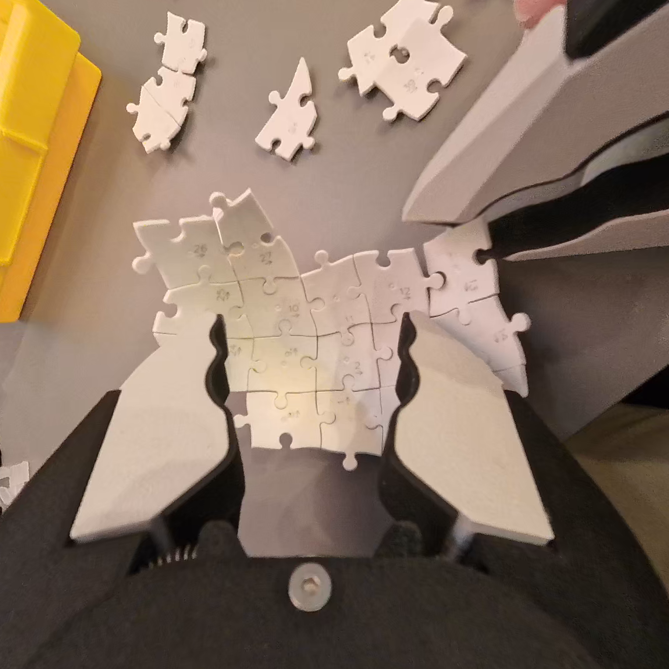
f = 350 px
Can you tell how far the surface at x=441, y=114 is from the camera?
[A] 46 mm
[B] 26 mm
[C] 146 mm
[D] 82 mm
[C]
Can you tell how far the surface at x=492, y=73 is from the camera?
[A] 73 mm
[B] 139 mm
[B]
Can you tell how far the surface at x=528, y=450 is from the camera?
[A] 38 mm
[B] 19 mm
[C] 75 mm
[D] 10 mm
[C]
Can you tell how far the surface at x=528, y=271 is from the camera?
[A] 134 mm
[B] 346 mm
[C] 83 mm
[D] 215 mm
[A]
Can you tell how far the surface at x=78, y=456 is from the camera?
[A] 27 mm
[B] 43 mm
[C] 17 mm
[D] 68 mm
[D]
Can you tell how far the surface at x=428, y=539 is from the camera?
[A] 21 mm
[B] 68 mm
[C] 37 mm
[B]
